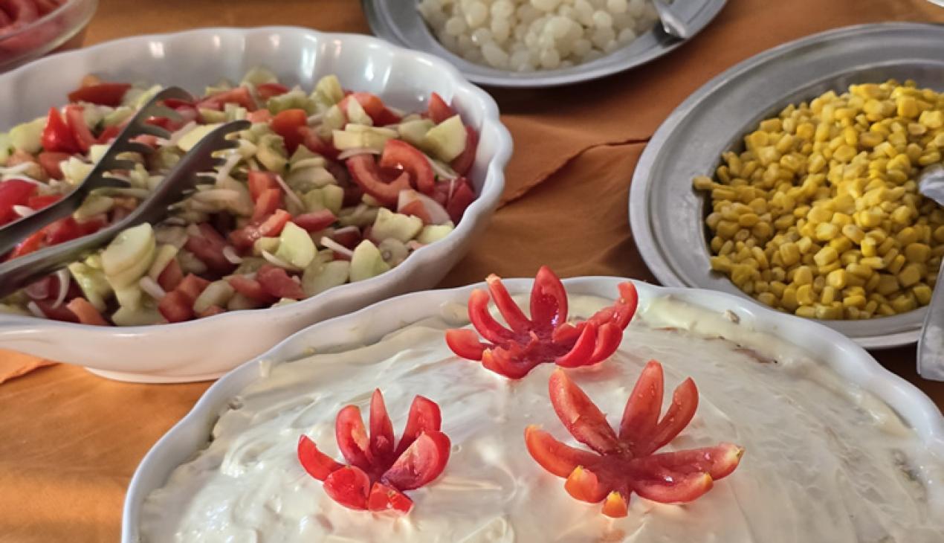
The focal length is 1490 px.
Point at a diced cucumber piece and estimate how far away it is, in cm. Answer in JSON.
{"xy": [129, 255], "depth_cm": 74.6}
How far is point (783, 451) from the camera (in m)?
0.602
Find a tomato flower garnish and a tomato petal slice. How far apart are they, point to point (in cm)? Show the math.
Tomato flower garnish: at (629, 447), depth ≈ 56.3 cm
Tomato petal slice: at (643, 407), depth ≈ 56.6 cm
Offset in the image plane ≈ 1.6 cm
Depth offset = 56.6 - 56.3 = 0.3 cm
Total distance = √(offset in the image plane² + depth offset²) = √(1.6² + 0.3²) = 1.6 cm
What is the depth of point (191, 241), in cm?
78.8
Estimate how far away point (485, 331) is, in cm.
64.5
